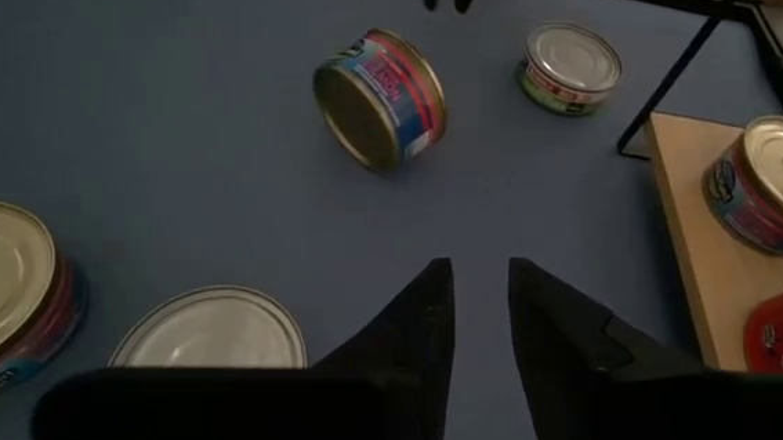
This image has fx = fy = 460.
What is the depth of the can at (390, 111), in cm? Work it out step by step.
Physical span ≈ 7.5 cm
Edge pixels: (347, 49), (419, 152)
Span in the image = √((419 − 347)² + (152 − 49)²) = 126 px
Distance from the camera = focal length × physical span ÷ span in the image = 460 × 7.5 ÷ 126 = 27.4 cm
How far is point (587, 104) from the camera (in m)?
0.38
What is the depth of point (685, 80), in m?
0.44
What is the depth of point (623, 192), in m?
0.35
